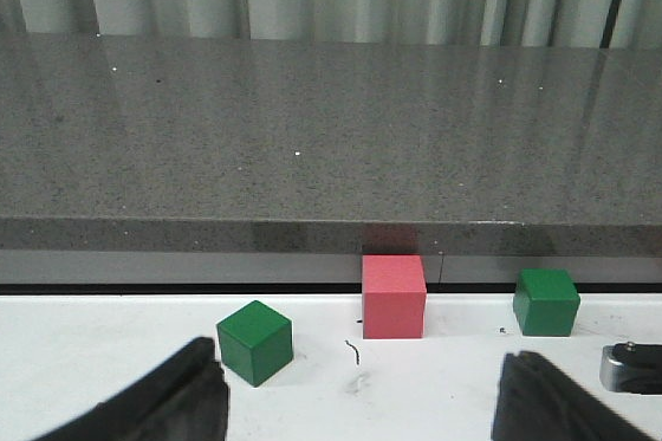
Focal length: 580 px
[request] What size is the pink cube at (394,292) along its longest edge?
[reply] Estimated 8.1 cm.
